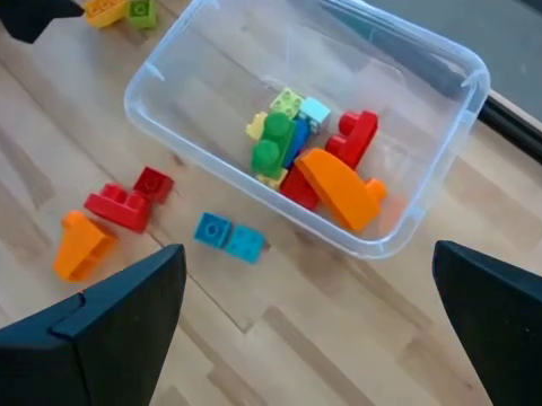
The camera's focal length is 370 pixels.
Input: What depth would a depth sensor at the camera report for the red block @ x=121, y=208?
Output: 40.2 centimeters
Input: Estimate the physical length of the red block @ x=121, y=208 from the picture.
Output: 6.5 centimeters
Input: What depth would a depth sensor at the camera report for the orange block @ x=351, y=197?
Output: 36.9 centimeters
